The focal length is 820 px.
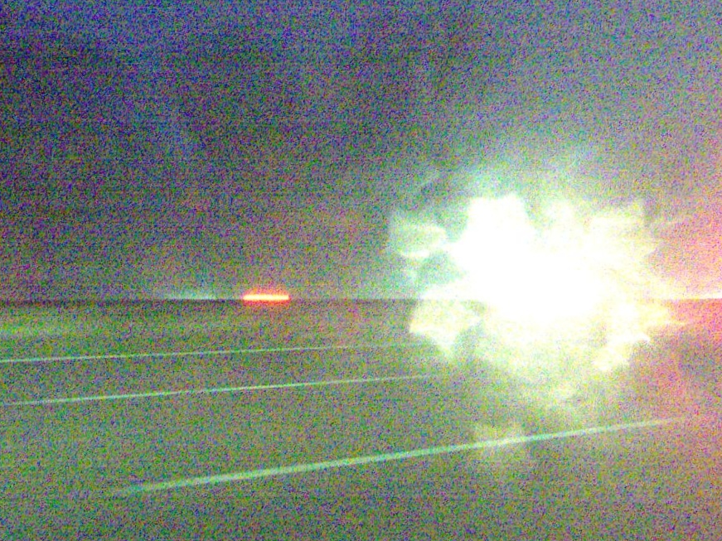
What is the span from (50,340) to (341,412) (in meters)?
6.90

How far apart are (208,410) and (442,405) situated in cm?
254

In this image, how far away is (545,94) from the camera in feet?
70.7

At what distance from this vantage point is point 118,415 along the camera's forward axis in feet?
25.3

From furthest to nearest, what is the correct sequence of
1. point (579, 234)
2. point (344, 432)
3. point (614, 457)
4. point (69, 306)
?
point (579, 234) > point (69, 306) > point (344, 432) > point (614, 457)

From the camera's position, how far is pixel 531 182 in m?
22.0

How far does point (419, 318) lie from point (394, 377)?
7603 mm

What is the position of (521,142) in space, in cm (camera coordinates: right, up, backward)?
(408, 318, -2196)

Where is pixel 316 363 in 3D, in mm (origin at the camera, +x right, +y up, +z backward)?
(-690, -1319, -12150)

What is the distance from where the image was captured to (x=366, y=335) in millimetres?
17199

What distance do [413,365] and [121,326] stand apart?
5284mm

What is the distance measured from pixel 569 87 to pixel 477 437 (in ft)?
51.6

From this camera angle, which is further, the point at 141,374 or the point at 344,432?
the point at 141,374

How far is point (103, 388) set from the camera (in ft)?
30.1

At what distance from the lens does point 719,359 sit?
49.6ft

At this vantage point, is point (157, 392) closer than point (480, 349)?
Yes

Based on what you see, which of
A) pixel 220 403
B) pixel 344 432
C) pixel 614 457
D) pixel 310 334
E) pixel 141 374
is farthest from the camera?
pixel 310 334

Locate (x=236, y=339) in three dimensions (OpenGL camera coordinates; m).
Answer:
(-2.36, -1.24, -15.17)

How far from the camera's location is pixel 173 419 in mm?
7687

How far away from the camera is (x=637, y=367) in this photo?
13398mm

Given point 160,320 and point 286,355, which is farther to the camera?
point 160,320

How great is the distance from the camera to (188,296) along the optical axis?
1813 cm

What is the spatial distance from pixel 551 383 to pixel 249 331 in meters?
6.50
